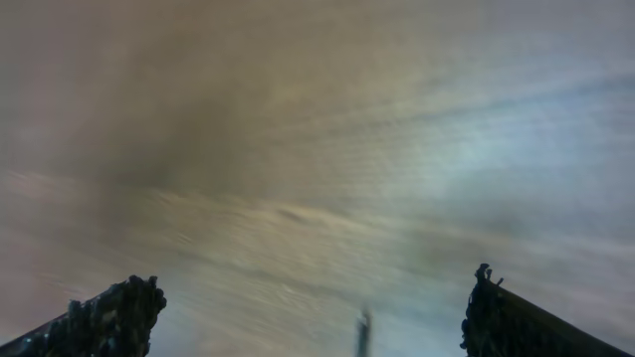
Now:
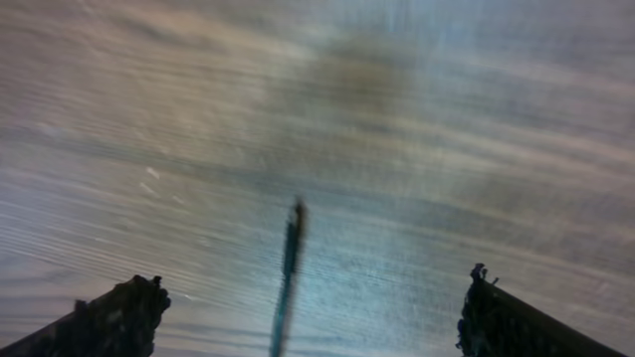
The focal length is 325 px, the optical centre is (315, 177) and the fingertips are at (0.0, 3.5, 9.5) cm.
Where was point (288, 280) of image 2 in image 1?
out of view
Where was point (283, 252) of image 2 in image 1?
[356, 342]
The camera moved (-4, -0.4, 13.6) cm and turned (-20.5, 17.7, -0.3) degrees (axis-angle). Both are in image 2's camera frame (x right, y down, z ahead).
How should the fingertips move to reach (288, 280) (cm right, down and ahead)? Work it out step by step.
In image 1: out of view, so can't triangulate
Estimated depth ≈ 18.6 cm
Right of the camera = (x − centre x) × depth ÷ focal length = (288 − 315) × 18.6 ÷ 325 = -1.5 cm
Down from the camera = (y − centre y) × depth ÷ focal length = (280 − 177) × 18.6 ÷ 325 = 5.9 cm
Offset = (right, down, depth) − fingertips = (-1.5, 5.9, 18.6) − (0.0, 3.5, 9.5) = (-1.5, 2.4, 9.1) cm
Between the fingers? no
